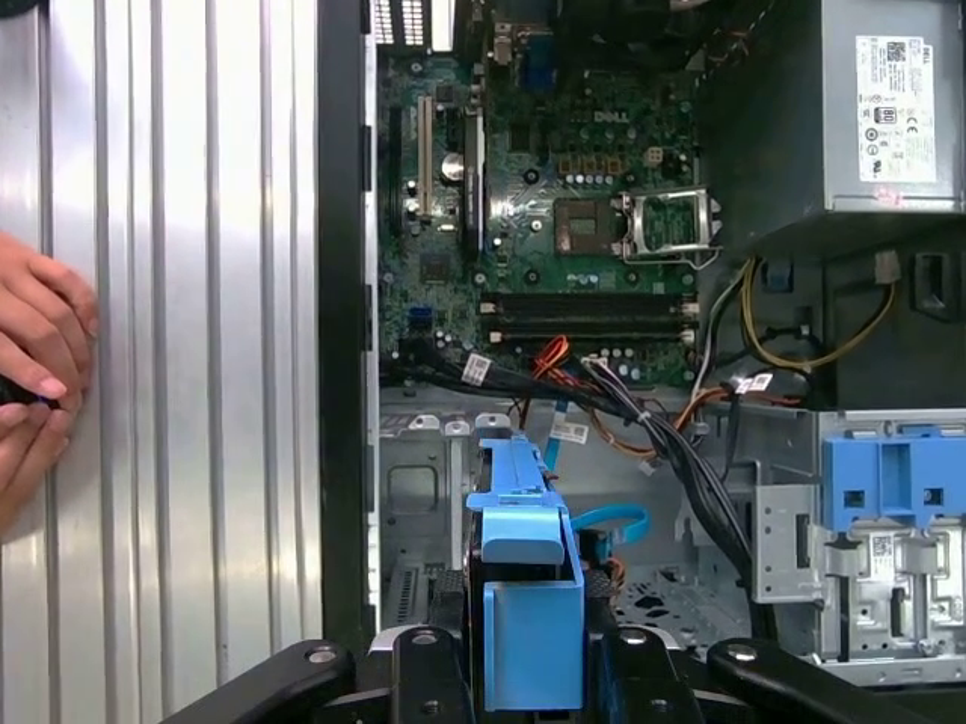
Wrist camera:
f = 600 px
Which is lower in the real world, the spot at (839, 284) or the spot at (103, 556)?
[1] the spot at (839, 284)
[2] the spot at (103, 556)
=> [2] the spot at (103, 556)
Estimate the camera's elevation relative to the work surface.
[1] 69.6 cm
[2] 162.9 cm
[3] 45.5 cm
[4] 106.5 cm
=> [3] 45.5 cm
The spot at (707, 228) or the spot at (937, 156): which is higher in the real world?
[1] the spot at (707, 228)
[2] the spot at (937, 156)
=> [2] the spot at (937, 156)
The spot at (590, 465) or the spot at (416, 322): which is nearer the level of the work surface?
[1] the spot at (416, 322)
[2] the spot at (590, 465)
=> [2] the spot at (590, 465)
